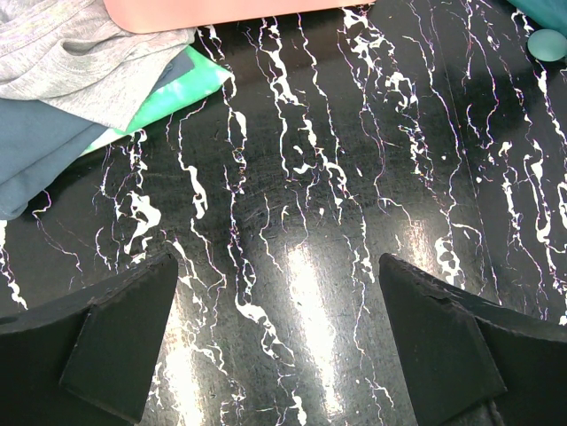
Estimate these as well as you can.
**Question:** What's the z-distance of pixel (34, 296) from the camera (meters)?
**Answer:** About 0.307 meters.

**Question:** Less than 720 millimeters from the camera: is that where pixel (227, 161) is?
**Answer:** Yes.

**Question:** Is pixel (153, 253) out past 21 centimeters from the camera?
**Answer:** Yes.

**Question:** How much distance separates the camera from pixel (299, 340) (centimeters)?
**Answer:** Approximately 34.2 centimeters.

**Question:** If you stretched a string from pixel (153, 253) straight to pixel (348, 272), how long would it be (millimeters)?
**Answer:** Somewhere around 194 millimeters.

